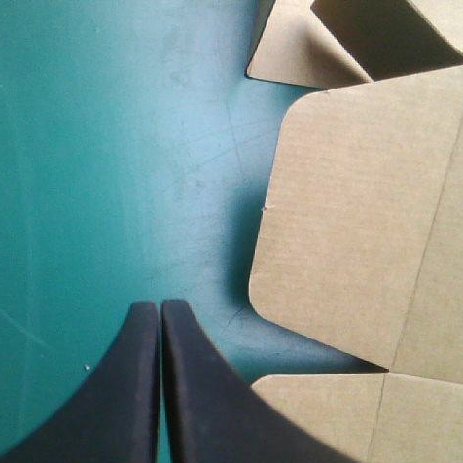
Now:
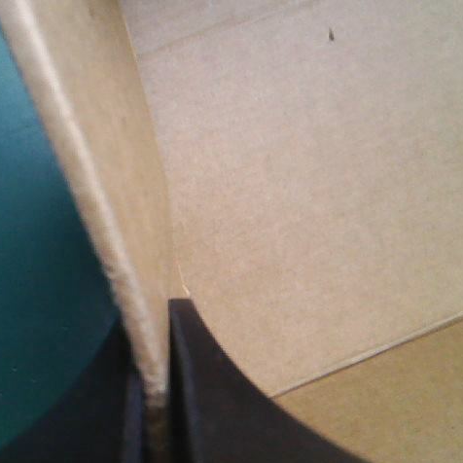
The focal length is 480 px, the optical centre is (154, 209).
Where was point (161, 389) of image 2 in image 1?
moved
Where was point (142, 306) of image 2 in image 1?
moved
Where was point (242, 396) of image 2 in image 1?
on the gripper
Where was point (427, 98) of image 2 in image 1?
out of view
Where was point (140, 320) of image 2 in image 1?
moved
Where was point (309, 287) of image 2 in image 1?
out of view
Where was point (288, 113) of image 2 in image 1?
out of view
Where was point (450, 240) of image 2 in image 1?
out of view
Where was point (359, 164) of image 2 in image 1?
out of view
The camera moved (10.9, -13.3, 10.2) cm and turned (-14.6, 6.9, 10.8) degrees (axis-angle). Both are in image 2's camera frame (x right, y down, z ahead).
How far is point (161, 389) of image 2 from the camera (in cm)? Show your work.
Same point in image 1: it moved, so can't triangulate
Depth by eye ≈ 8.8 cm
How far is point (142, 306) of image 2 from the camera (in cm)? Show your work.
Same point in image 1: it moved, so can't triangulate
Depth by eye ≈ 8.2 cm
